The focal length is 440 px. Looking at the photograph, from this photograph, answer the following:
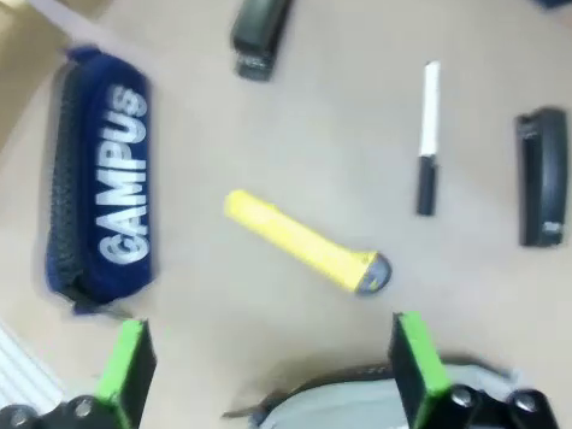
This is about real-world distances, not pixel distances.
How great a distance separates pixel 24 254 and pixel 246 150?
0.814 feet

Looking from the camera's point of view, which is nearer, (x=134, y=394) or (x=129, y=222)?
(x=134, y=394)

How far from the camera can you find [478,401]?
10.1cm

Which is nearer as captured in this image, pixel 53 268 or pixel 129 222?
pixel 53 268

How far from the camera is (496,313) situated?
33.8cm

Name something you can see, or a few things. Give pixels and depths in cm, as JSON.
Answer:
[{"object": "yellow utility knife", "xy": [302, 242], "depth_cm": 35.4}, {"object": "small black stapler", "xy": [264, 10], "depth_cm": 32.8}]

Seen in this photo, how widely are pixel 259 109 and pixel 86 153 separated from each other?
6.02 inches

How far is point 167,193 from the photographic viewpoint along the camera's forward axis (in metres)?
0.372

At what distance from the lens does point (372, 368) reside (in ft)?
1.125

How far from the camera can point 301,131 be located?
367 millimetres

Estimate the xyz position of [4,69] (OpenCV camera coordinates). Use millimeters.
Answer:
(-257, -135, 324)

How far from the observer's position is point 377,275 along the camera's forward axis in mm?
342

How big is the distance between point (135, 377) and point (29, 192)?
1.128 feet

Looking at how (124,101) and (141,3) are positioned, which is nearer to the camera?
(124,101)

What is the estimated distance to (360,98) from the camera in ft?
1.200

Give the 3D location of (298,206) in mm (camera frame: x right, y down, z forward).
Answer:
(10, -7, 362)

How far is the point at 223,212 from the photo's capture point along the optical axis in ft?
1.202

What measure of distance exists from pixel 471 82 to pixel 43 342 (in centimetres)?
47.8
